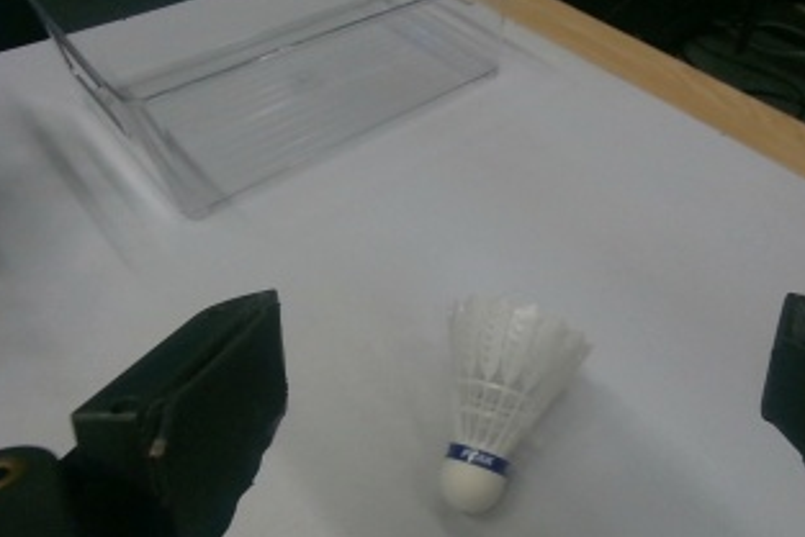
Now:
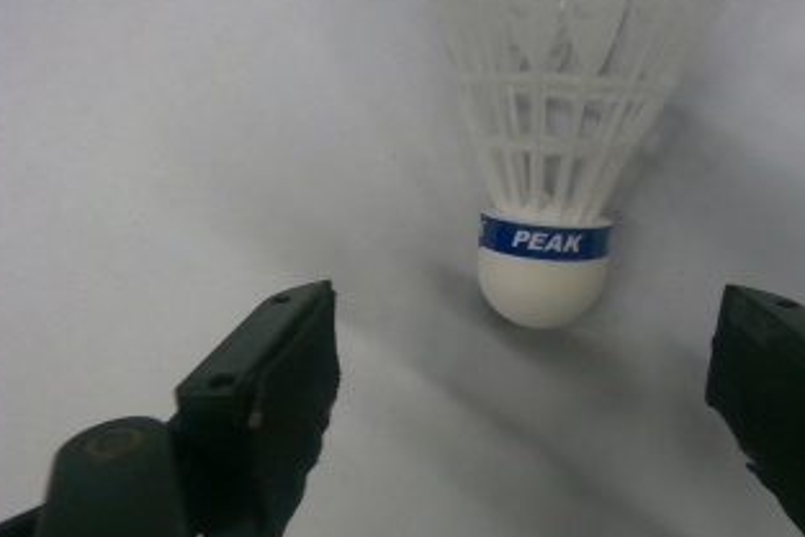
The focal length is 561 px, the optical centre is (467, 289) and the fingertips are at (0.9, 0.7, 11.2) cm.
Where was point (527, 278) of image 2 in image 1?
[465, 474]
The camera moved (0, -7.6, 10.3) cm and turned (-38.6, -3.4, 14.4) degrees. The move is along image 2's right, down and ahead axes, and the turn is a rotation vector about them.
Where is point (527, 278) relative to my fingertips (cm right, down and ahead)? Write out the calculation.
Match in image 1: (465, 474)
Lens distortion: small
Corrected for the turn = (465, 474) rotated by (38.6, 3.4, -14.4) degrees = (497, 75)
Shift in y = 75 − 278 = -203 px
Pixels from centre = 75 − 289 = -214 px
Depth = (focal length × move down − pixels from centre × move ahead) / shift = (561 × (-7.6) − (-214) × 10.3) / (-203) = (-4263.6 − (-2204.2)) / (-203) = -2059.4 / (-203) = 10.1 cm
Right of the camera = (x − centre x) × depth / focal length = (527 − 467) × 10.1 / 561 = 1.1 cm
Down from the camera = (y − centre y) × depth / focal length = (278 − 289) × 10.1 / 561 = -0.2 cm
Offset = (right, down, depth) − fingertips = (1.1, -0.2, 10.1) − (0.9, 0.7, 11.2) = (0.2, -0.9, -1.1) cm
Is that point where the fingertips would close? maybe
